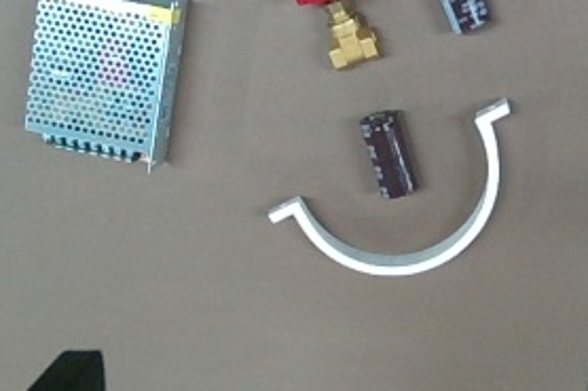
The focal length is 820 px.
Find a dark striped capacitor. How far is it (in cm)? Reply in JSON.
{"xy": [383, 132], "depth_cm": 60.8}
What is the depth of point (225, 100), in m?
0.635
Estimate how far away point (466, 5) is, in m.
0.586
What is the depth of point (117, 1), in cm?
59.1
